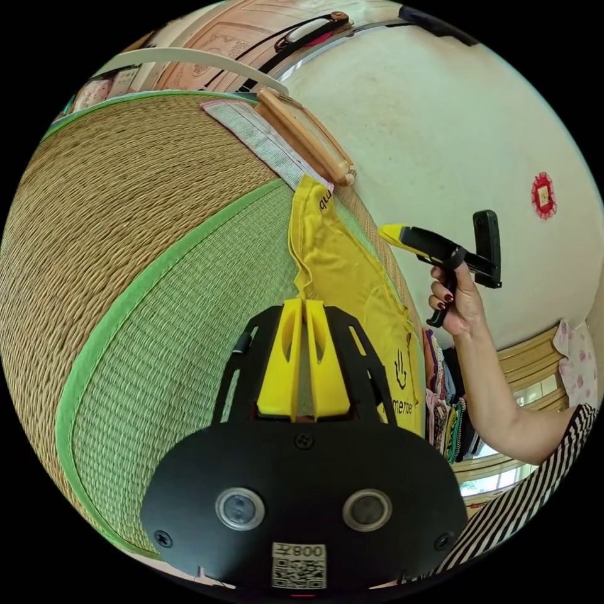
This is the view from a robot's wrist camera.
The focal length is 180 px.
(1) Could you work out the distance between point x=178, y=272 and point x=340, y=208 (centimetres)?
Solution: 41 cm
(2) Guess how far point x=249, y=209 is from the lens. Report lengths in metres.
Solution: 0.17 m
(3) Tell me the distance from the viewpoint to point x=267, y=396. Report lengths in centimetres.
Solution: 7 cm
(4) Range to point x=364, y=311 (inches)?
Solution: 12 in
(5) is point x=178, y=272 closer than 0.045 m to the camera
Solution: no
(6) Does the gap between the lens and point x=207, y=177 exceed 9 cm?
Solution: yes
